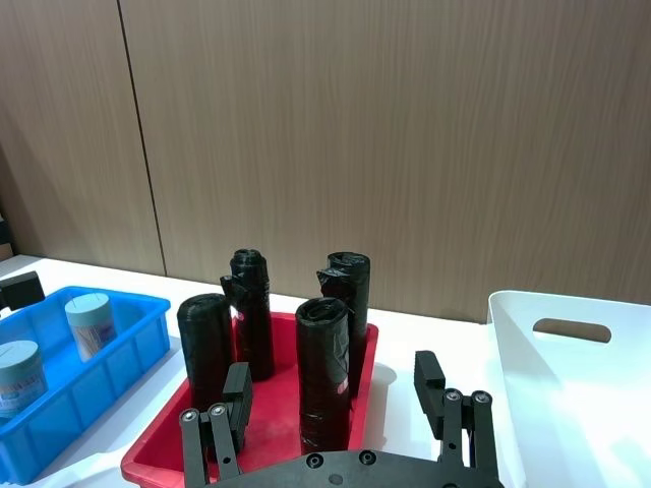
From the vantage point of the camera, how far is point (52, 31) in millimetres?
638

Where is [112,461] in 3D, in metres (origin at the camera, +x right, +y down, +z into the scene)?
(-0.204, 0.209, 0.383)

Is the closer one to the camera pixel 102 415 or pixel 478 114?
pixel 102 415

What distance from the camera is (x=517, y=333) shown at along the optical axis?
1.528ft

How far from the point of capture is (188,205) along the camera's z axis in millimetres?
679

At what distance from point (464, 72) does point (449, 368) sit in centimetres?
36.8

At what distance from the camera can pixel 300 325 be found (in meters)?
0.316

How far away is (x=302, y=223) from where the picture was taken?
62.9 centimetres

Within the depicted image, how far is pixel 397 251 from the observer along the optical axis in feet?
1.972

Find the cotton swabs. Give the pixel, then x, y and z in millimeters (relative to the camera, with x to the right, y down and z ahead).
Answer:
(90,322), at (-285, 95, 484)

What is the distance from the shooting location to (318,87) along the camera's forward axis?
1.799 ft

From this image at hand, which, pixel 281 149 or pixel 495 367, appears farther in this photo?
pixel 281 149

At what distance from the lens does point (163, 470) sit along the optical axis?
29.4 centimetres

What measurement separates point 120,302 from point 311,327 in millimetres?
354

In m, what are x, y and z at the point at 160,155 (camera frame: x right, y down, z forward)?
(-0.272, -0.149, 0.662)

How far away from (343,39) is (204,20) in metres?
0.207

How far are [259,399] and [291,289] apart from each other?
9.87 inches

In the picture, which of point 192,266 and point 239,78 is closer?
point 239,78
